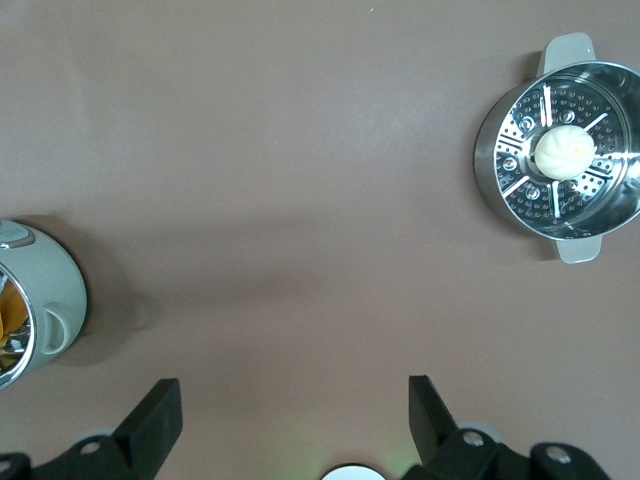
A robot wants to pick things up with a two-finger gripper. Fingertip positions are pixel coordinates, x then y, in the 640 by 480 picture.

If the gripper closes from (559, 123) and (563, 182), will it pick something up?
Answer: Yes

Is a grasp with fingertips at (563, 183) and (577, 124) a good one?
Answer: Yes

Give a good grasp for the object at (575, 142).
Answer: [[557, 183], [562, 122]]

